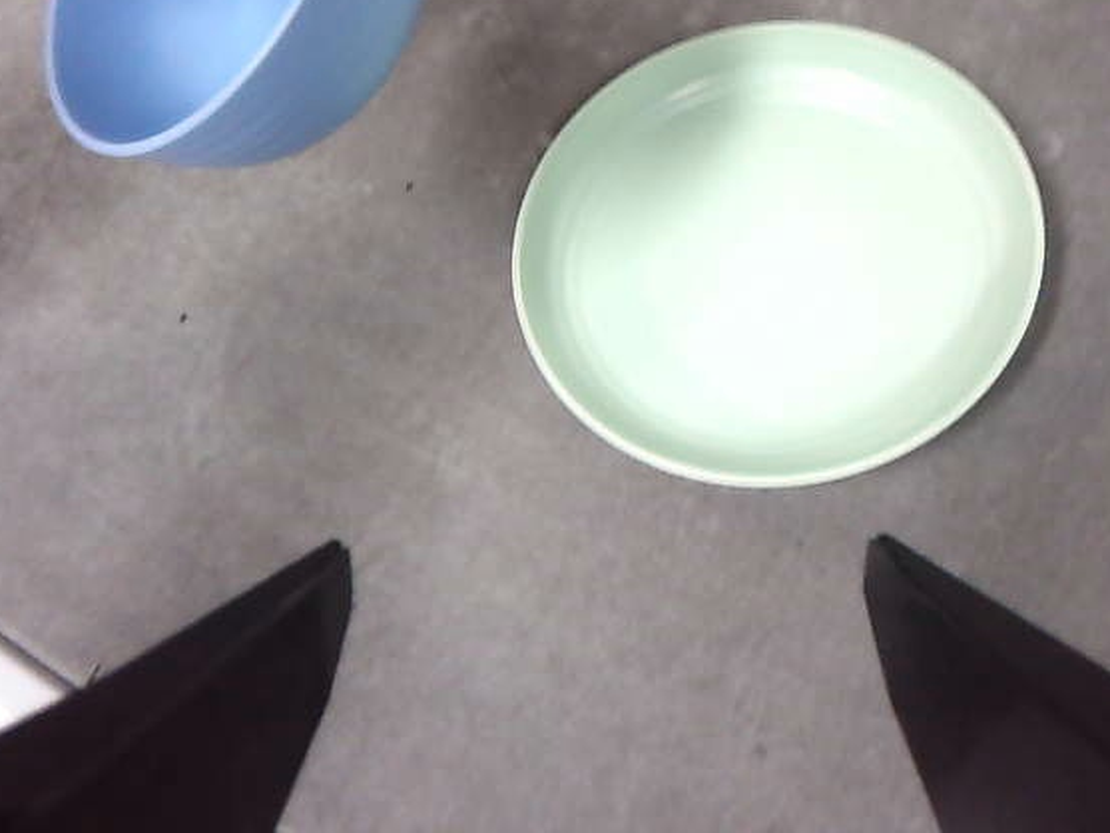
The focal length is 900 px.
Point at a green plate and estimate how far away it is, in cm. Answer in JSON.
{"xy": [780, 246], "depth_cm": 36.3}
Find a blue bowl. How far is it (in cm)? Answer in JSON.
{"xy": [236, 14], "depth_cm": 32.3}
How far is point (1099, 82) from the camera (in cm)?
36.5
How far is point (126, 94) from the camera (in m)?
0.30
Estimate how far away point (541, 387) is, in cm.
36.9
